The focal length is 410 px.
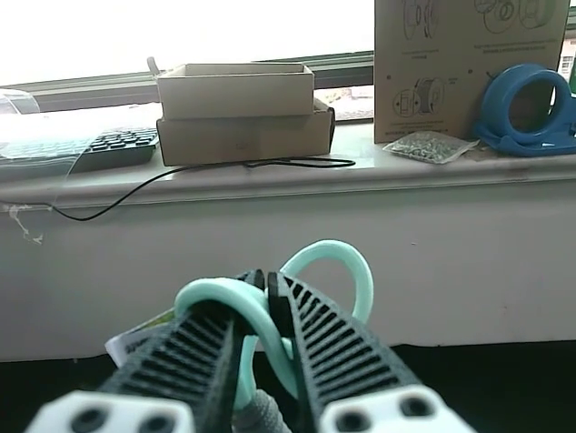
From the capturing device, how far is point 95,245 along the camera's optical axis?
0.426 meters

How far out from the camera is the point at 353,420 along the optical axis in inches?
3.03

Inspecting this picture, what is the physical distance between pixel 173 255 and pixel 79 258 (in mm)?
101

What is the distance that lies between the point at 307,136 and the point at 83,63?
1.527ft

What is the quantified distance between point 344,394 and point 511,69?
0.384 meters

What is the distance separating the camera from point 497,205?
1.249 ft

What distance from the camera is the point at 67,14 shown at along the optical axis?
2.026 ft

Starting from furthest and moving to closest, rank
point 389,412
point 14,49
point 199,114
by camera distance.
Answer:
point 14,49, point 199,114, point 389,412

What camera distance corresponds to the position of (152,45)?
640 millimetres

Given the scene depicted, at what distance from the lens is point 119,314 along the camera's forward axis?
476 millimetres

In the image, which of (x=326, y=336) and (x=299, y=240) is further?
(x=299, y=240)

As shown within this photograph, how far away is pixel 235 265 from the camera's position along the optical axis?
0.432m

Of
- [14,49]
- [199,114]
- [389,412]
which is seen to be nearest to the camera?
[389,412]

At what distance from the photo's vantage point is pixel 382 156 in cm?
39.1

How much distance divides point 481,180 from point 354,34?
36.4cm

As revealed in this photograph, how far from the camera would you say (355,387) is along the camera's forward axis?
8.4 cm

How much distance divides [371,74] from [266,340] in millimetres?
591

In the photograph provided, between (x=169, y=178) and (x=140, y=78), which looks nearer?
(x=169, y=178)

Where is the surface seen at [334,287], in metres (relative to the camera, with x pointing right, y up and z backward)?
(0.050, -0.076, -0.433)

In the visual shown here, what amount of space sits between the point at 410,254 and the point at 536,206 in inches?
4.83

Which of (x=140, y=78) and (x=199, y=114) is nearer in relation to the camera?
(x=199, y=114)

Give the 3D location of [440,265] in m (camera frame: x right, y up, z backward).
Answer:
(0.156, -0.050, -0.417)

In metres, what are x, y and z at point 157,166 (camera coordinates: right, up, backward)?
(-0.128, 0.049, -0.406)
